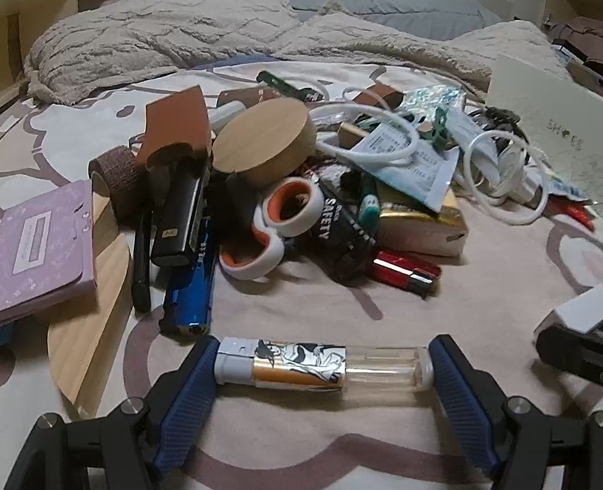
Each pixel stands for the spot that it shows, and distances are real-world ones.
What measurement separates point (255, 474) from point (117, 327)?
78mm

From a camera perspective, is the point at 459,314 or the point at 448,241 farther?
the point at 448,241

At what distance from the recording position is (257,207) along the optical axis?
167mm

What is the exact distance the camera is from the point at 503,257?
169 mm

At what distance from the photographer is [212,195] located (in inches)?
6.31

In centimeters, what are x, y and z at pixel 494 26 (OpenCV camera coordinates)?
(50.8, -60.1, 61.5)

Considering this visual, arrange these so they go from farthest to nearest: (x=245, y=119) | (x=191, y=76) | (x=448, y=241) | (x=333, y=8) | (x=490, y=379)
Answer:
(x=333, y=8) → (x=191, y=76) → (x=245, y=119) → (x=448, y=241) → (x=490, y=379)

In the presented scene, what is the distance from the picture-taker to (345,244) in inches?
6.04

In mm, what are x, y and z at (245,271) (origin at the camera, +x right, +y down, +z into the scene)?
(-25, 12, 143)

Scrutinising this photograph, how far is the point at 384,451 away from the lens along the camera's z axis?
90 millimetres

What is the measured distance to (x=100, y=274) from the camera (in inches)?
4.92

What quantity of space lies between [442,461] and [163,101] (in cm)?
26.1

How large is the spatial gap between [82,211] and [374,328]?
0.489 feet

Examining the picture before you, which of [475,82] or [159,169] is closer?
[159,169]

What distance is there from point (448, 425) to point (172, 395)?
93 mm

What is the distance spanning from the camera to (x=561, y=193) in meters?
0.218

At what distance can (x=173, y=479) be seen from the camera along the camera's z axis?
0.258 ft

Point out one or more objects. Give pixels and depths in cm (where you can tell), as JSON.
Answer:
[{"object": "purple notebook", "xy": [37, 257]}, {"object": "round wooden lid", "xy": [262, 146], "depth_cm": 17.3}, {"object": "patterned bed sheet", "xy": [511, 273], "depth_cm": 15.8}, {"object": "cream shoe box", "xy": [591, 156], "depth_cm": 24.1}, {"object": "red lighter", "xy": [405, 270], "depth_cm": 14.9}, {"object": "clear tube", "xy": [323, 364]}]
